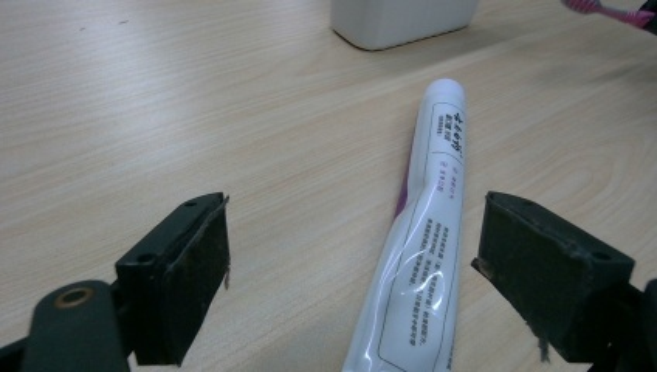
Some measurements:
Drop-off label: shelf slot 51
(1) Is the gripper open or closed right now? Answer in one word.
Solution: Open
(2) Given the toothpaste tube near (425, 239) and the point at (412, 166), return the one closer to the camera. Use a full sentence.
Solution: The toothpaste tube near (425, 239) and the point at (412, 166) differ in depth, and the closer of them is the toothpaste tube near (425, 239).
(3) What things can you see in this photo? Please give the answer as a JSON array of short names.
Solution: ["toothpaste tube", "white container", "pink toothbrush", "black gripper fingers", "wooden table"]
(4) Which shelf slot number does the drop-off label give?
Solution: Slot 51
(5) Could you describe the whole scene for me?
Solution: A white tube with dark printed text lies on a light wood-grain surface, between two black gripper fingers. Behind it is the lower part of a white object with rounded corners, and something pink with bristles shows at the top right corner.
(6) Calculate the distance from the toothpaste tube near (425, 239) to the point at (615, 282). Use a full sentence.
Solution: As the crow flies, the toothpaste tube near (425, 239) to the point at (615, 282) is 8.3 centimetres.
(7) Is the point at (521, 295) less than 4 centimetres out from the lens?
Solution: nope
